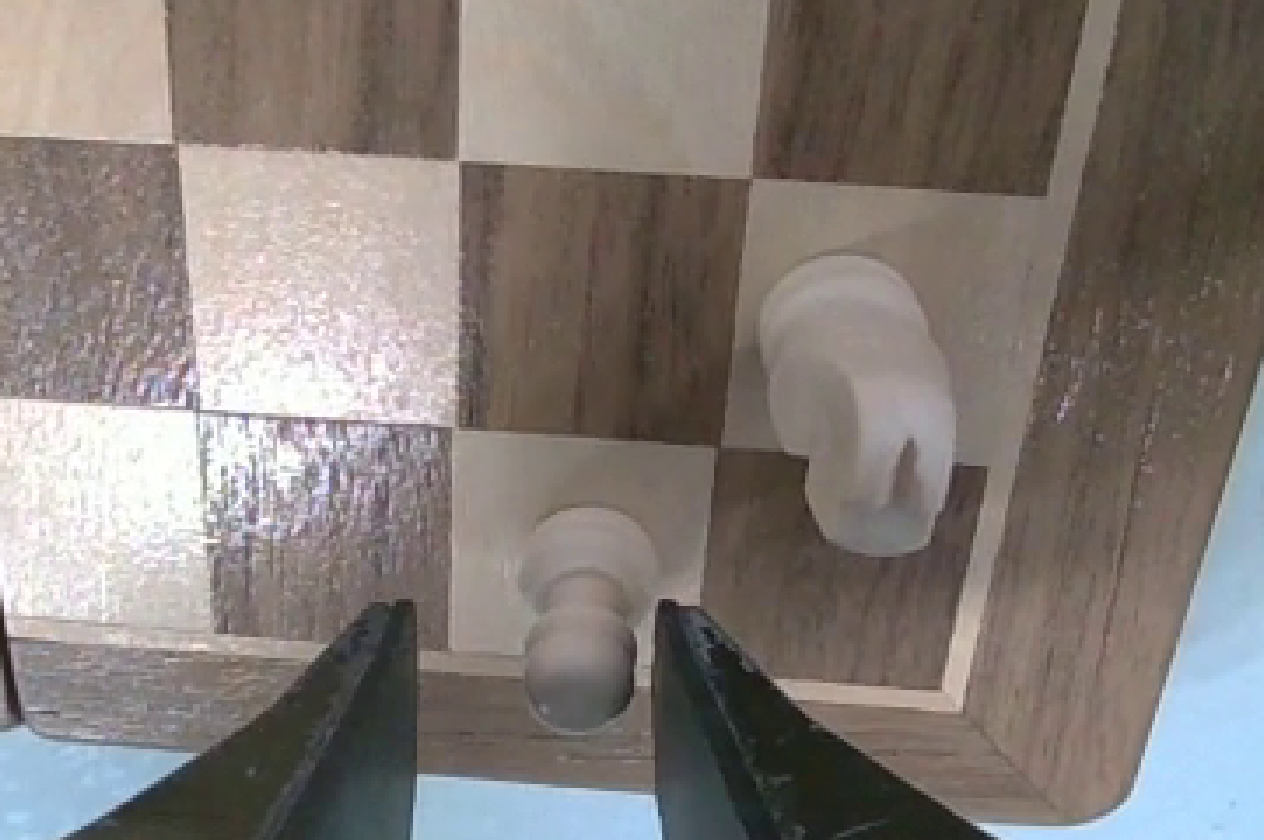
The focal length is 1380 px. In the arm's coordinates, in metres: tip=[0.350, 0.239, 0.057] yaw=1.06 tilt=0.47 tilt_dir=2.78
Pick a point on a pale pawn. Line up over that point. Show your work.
Pale pawn: pixel (582, 575)
Spot straight below the gripper: (533, 628)
Gap right in the image ≈ 0.006 m
Gap up in the image ≈ 0.004 m
Image right, in the arm's axes = (cos(yaw), sin(yaw)) = (cos(1.06), sin(1.06)) = (0.489, 0.872)
Image up, in the arm's axes = (-sin(yaw), cos(yaw)) = (-0.872, 0.489)
Move = gap right × image right + gap up × image up = 0.006 × (0.489, 0.872) + 0.004 × (-0.872, 0.489) = (-0.001, 0.007) m
Goal = tip + move = (0.350, 0.239) + (-0.001, 0.007) = (0.349, 0.246) m
Length of the move = √((-0.001)² + 0.007²) = 0.007 m
Lined up before the move (within 0.02 m)? 0.007 < 0.02, so yes
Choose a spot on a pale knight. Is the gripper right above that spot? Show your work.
Pale knight: pixel (856, 404)
Spot straight below the gripper: (533, 628)
Gap right in the image ≈ 0.030 m
Gap up in the image ≈ 0.035 m
Image right, in the arm's axes = (cos(yaw), sin(yaw)) = (cos(1.06), sin(1.06)) = (0.489, 0.872)
Image up, in the arm's axes = (-sin(yaw), cos(yaw)) = (-0.872, 0.489)
Move = gap right × image right + gap up × image up = 0.030 × (0.489, 0.872) + 0.035 × (-0.872, 0.489) = (-0.016, 0.043) m
Goal = tip + move = (0.350, 0.239) + (-0.016, 0.043) = (0.334, 0.282) m
Length of the move = √((-0.016)² + 0.043²) = 0.046 m
Lined up (within 0.02 m)? 0.046 ≥ 0.02, so no
